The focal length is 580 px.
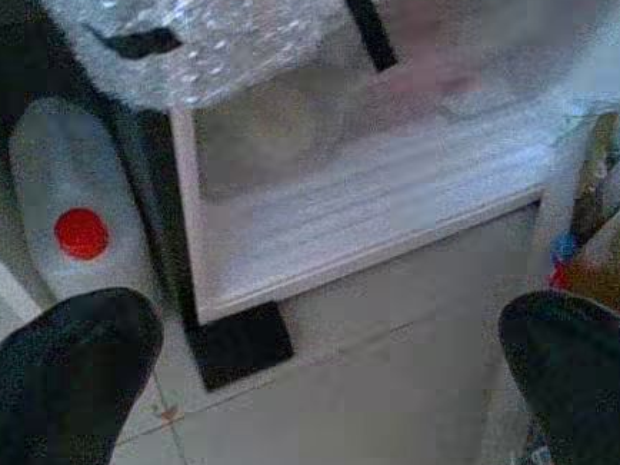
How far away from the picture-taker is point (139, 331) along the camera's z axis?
0.096 meters

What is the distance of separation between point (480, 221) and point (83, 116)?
1.538ft

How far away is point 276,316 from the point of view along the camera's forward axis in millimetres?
648

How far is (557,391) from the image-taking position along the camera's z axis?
3.50 inches

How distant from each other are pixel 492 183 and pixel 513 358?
2.026 ft

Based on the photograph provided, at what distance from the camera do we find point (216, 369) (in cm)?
61.9

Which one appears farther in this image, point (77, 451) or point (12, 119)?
point (12, 119)

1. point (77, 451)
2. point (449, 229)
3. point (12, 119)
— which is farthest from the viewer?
point (449, 229)

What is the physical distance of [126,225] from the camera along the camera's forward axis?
20.91 inches

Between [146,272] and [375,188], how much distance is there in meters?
0.273

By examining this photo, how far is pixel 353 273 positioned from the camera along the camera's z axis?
27.22 inches

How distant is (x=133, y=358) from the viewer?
9.4 cm

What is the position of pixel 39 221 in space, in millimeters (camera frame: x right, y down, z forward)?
(-236, -10, 498)

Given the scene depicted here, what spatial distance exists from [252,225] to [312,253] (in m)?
0.073

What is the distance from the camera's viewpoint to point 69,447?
7.1cm

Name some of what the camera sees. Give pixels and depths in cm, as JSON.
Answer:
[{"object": "red cap", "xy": [80, 216], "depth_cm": 49.5}]

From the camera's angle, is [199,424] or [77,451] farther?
[199,424]

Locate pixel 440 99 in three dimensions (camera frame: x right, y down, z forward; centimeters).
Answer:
(15.4, -15.6, 68.7)
